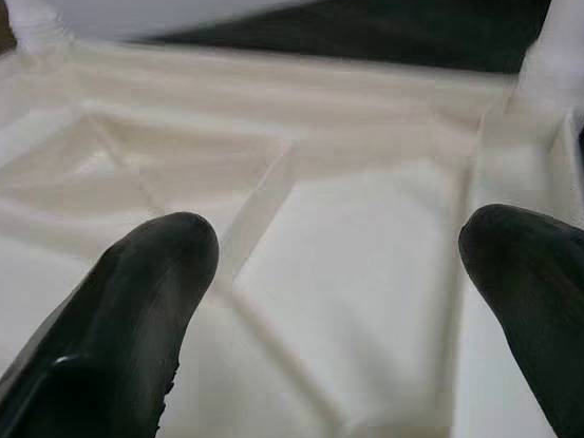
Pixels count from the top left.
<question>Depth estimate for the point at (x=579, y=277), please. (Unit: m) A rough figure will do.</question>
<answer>I'd estimate 0.07 metres.</answer>
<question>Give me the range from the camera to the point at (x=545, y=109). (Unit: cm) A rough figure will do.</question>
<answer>Its depth is about 28 centimetres.</answer>
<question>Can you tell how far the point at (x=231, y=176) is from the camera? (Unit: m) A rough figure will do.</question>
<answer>The point at (x=231, y=176) sits about 0.29 metres away.</answer>
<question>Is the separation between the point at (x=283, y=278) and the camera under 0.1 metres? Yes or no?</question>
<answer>No.</answer>
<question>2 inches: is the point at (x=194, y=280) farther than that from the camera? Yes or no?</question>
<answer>Yes.</answer>
